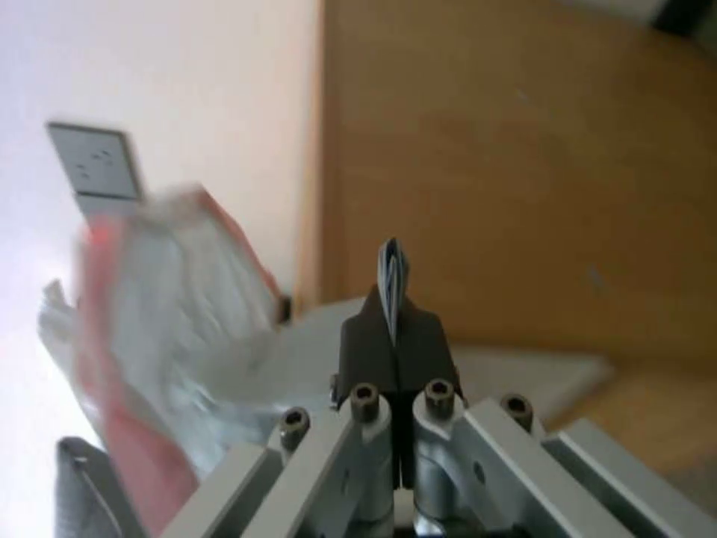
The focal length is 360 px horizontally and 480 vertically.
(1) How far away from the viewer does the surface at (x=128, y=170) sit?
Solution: 50.5 centimeters
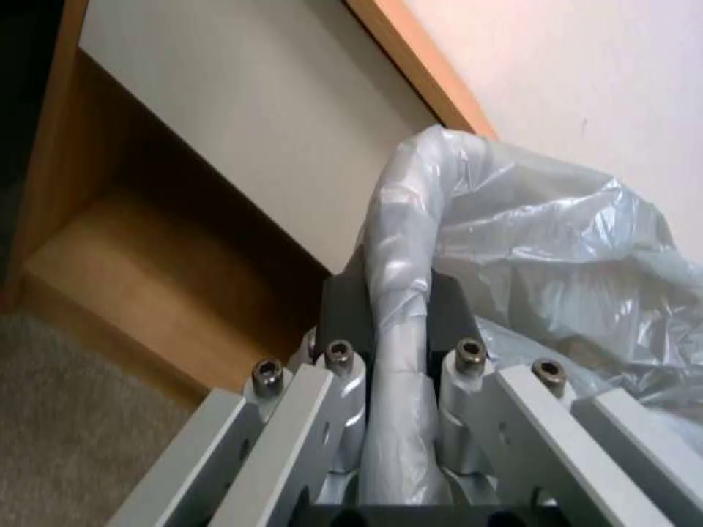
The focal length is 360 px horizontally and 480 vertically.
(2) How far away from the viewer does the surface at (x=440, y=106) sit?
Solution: 25.5 centimeters
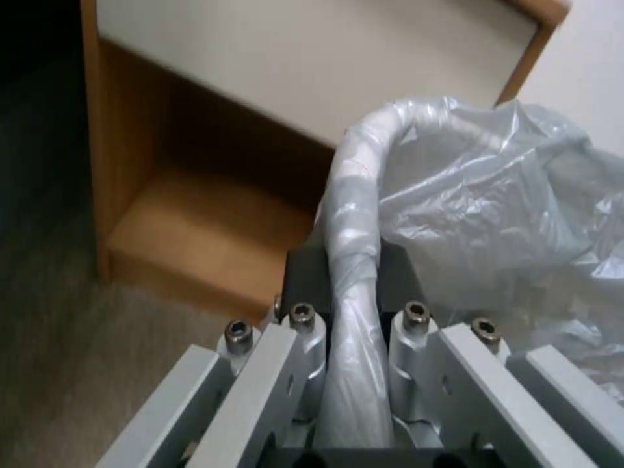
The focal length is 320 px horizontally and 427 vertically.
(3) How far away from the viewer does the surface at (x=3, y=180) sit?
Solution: 40.5 centimeters
